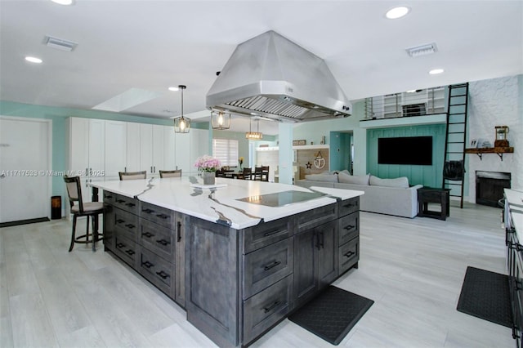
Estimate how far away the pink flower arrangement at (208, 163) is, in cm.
336.3
